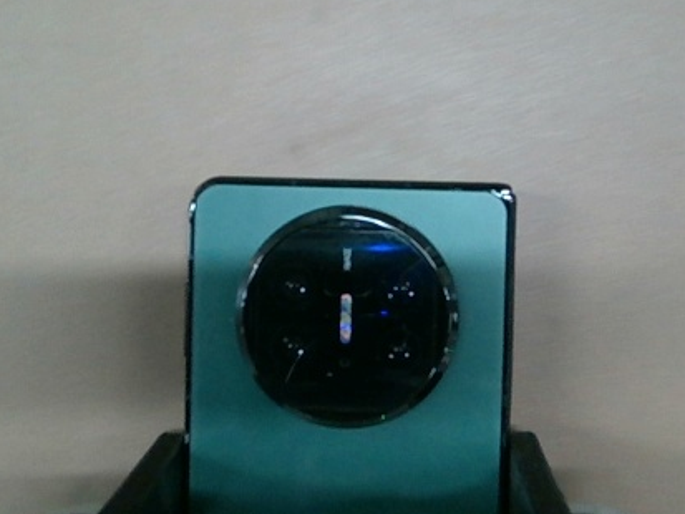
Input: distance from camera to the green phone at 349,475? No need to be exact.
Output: 137 mm
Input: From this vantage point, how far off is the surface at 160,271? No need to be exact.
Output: 151 mm
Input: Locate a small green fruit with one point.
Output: can't see any small green fruit
